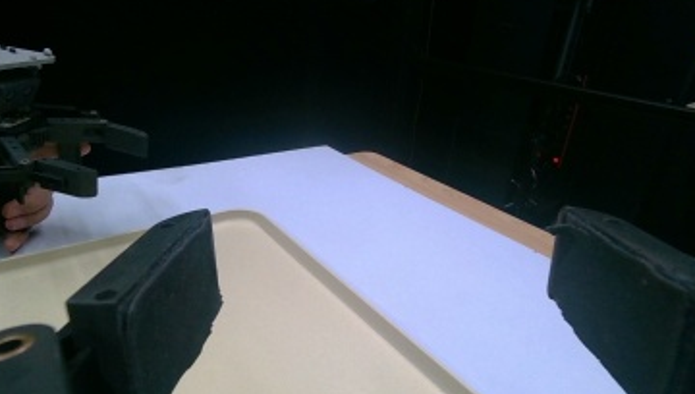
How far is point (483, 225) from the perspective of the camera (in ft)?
1.790

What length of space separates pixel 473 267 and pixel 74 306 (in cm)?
39.9

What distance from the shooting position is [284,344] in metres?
0.300

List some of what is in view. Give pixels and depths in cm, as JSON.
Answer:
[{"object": "tray", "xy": [257, 356], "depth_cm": 28.8}]

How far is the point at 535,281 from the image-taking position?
1.331ft

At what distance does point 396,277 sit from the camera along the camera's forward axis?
394 millimetres

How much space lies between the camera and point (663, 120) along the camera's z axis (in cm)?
97.9

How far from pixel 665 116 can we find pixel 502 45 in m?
0.696

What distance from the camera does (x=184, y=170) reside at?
577 millimetres

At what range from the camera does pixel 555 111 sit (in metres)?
1.916

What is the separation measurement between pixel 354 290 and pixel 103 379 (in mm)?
290

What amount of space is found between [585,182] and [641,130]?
1.149 ft

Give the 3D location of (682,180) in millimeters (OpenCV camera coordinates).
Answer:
(1173, -57, 1460)

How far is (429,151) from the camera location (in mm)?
1726

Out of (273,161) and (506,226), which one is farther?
(273,161)

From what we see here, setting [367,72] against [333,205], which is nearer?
[333,205]

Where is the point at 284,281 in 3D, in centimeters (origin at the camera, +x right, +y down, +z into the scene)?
(-5.5, 7.4, 36.9)
